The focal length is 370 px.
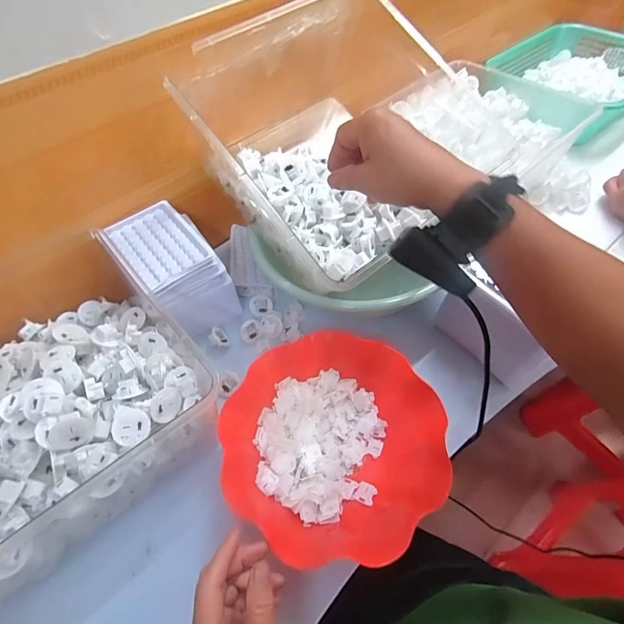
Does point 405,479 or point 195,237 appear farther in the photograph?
point 195,237

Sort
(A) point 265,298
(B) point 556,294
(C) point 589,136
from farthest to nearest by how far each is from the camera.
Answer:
(C) point 589,136 → (A) point 265,298 → (B) point 556,294

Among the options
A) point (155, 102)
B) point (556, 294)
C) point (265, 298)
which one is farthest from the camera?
point (265, 298)

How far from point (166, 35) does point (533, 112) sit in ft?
2.30

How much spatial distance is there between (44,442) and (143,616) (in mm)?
188

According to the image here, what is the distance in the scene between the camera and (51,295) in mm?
480

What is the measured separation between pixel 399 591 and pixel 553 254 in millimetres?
450

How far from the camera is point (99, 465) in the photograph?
1.048 feet

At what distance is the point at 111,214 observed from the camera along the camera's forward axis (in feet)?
1.59

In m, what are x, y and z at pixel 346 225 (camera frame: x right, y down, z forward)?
(0.042, -0.108, 0.465)

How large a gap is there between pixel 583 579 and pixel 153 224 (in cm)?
106.9

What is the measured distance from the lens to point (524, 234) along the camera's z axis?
0.25 metres

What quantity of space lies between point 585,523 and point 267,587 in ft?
3.46

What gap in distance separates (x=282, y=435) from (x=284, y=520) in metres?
0.08

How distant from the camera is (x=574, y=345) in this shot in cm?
27.0

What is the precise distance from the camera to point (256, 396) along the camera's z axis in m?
0.42

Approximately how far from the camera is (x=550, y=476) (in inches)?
40.82

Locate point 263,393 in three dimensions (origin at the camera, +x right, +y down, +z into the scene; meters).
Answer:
(-0.055, 0.093, 0.424)

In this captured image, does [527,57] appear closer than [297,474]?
No

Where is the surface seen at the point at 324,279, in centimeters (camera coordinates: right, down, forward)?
(1.2, -3.1, 35.3)

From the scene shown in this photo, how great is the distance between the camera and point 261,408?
42.2 centimetres

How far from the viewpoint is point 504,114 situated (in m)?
0.70

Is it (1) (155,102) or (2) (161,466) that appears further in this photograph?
(1) (155,102)
